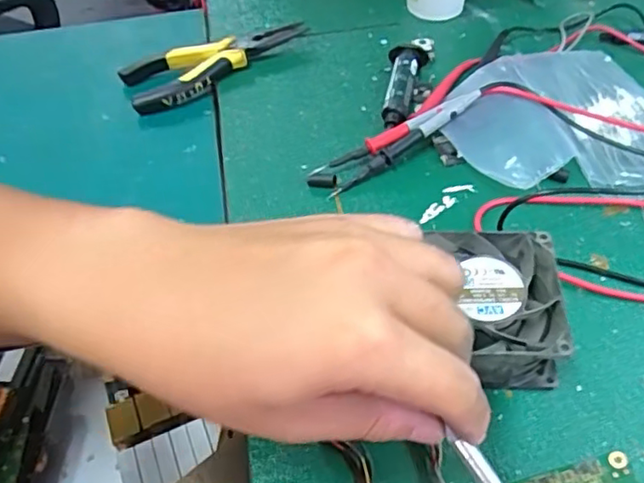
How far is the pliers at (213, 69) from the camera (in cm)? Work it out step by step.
Opposite edges: (133, 96), (306, 30)
Actual span across the view: about 15.5 cm
Span in pixels = sqrt((306 - 133)^2 + (96 - 30)^2) = 185 px
Focal length: about 610 px
Distance from the camera = focal length * actual span / span in pixels = 610 * 15.5 / 185 = 51.1 cm
